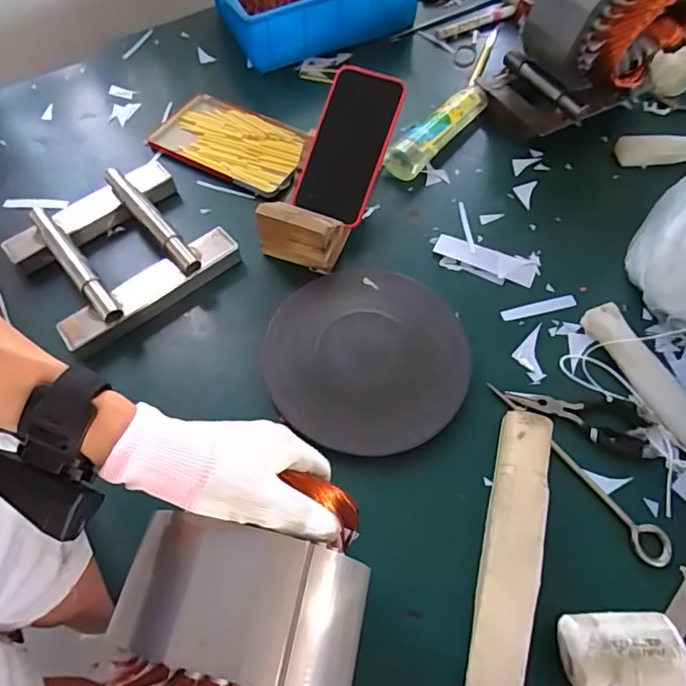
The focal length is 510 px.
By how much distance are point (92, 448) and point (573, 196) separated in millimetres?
582

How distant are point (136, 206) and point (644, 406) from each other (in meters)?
0.540

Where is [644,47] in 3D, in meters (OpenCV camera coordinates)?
(0.352, -0.346, 0.596)

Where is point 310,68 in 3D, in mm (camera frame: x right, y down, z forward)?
(-46, -393, 713)

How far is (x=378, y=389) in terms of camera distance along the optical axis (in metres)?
0.479

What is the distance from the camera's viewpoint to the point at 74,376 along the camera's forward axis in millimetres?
283

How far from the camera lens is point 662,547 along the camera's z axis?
42.5cm

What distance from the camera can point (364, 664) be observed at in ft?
1.305

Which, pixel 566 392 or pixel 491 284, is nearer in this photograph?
pixel 566 392

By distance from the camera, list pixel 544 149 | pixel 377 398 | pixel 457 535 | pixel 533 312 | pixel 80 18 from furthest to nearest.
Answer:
pixel 80 18
pixel 544 149
pixel 533 312
pixel 377 398
pixel 457 535

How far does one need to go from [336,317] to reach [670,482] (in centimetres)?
32.5

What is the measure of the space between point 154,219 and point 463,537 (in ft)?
1.403

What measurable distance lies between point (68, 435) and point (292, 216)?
31.0 centimetres

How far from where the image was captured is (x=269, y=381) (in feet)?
1.597

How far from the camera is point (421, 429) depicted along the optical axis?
1.518 ft

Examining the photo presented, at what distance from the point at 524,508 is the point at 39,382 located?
35.2 centimetres

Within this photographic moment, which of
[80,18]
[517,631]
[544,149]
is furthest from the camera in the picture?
[80,18]

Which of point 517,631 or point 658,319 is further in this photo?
point 658,319

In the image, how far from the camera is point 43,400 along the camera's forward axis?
0.884ft

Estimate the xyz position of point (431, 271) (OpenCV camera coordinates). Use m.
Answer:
(0.096, -0.079, 0.556)

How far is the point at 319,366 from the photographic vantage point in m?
0.491

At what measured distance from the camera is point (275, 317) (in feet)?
1.728
